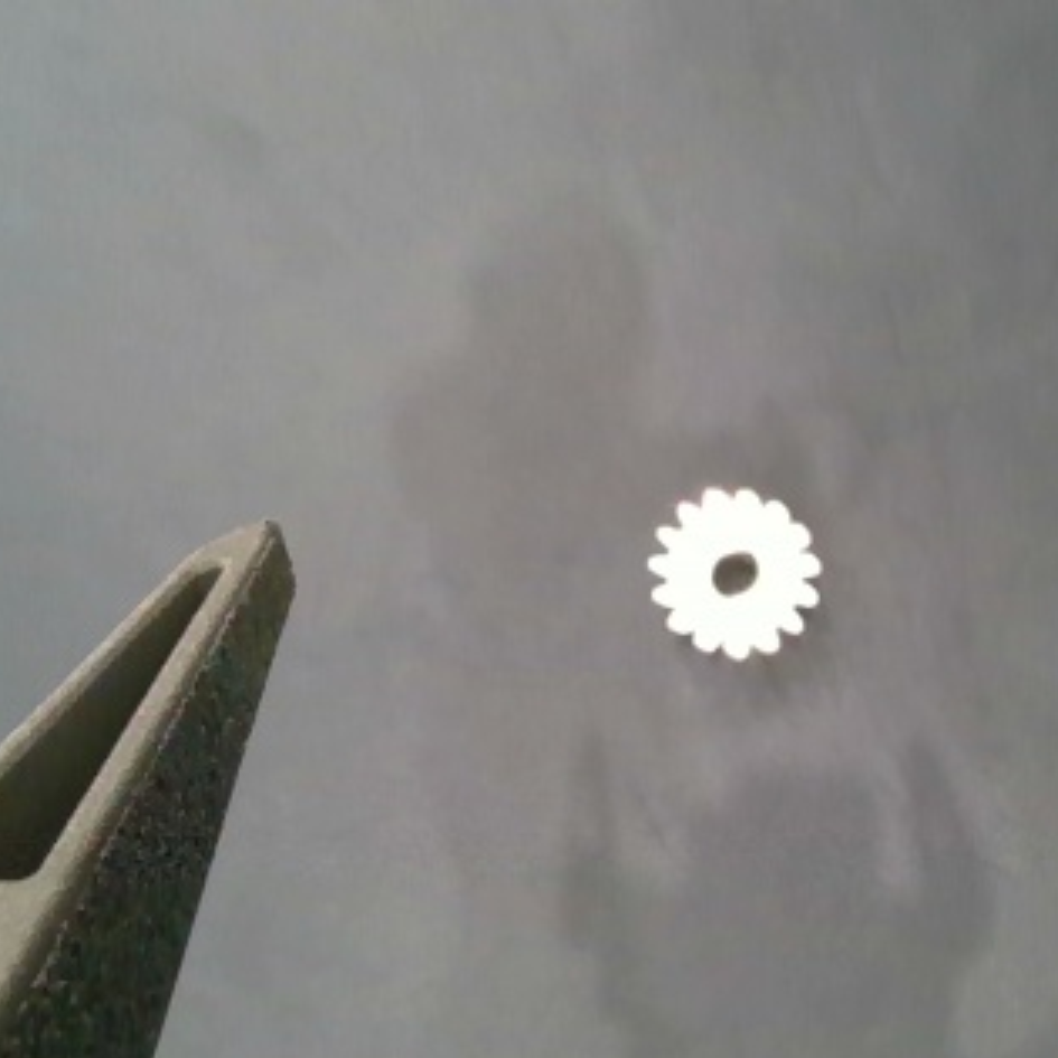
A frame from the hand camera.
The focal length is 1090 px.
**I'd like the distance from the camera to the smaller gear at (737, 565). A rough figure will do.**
35 cm

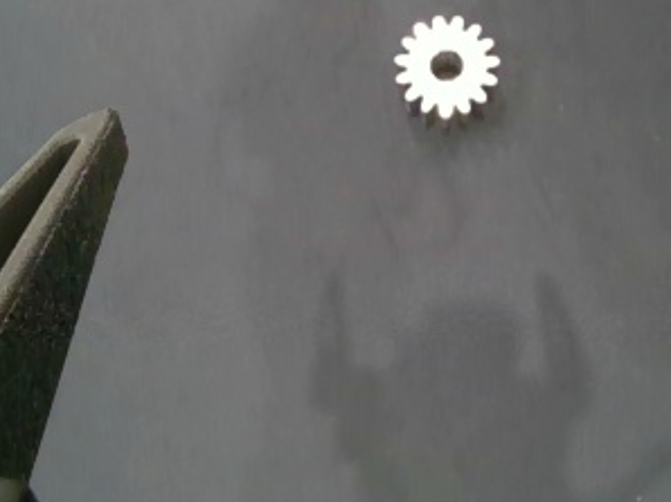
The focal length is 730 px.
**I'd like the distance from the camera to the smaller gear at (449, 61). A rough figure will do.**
37 cm

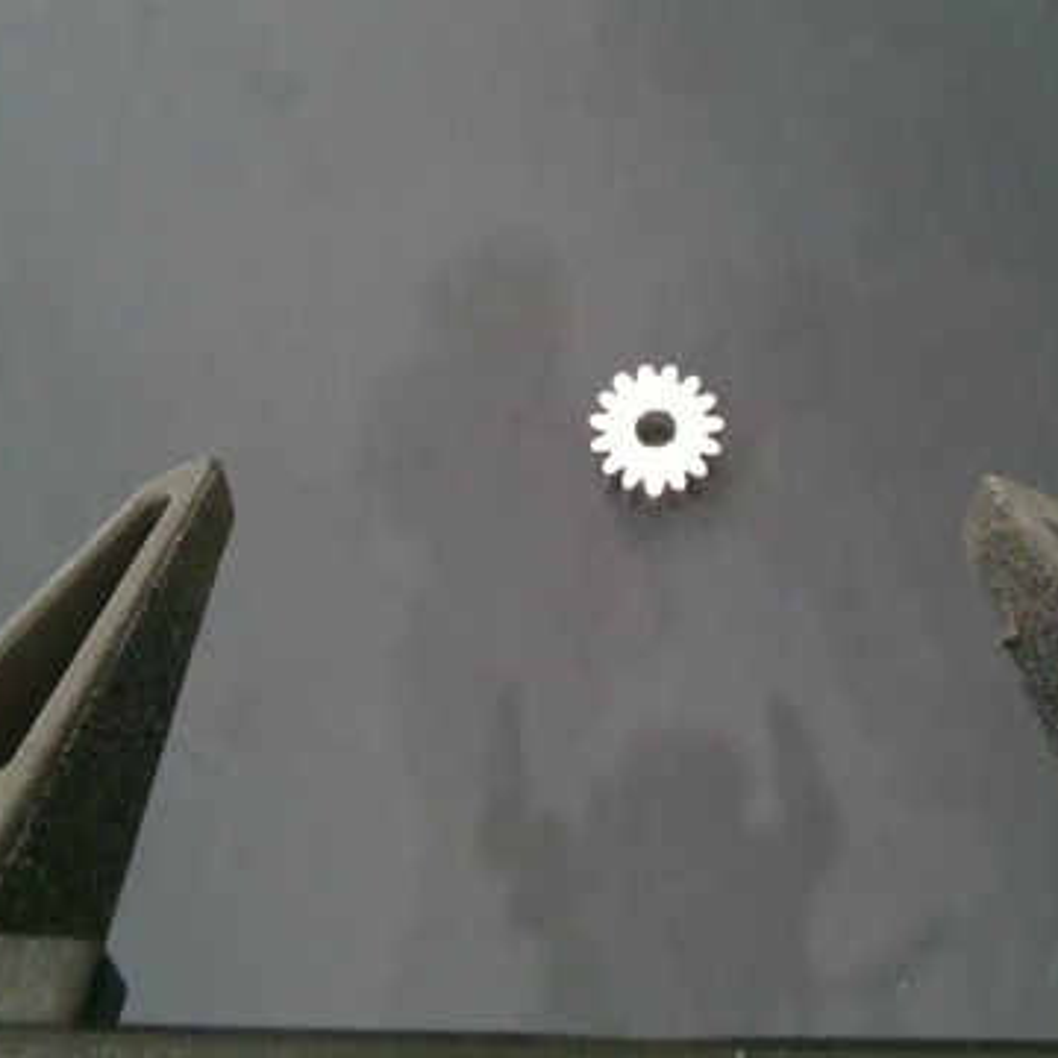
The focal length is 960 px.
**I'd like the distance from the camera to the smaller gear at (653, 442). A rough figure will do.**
38 cm

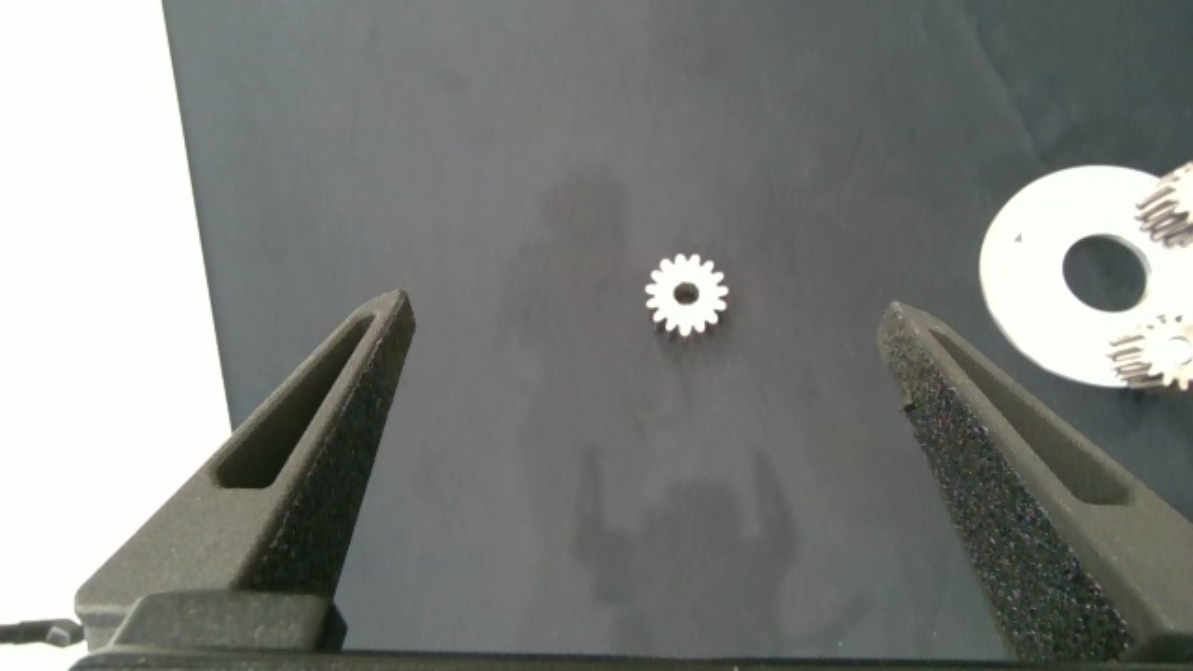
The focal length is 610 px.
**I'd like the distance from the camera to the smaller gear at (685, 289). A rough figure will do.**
39 cm

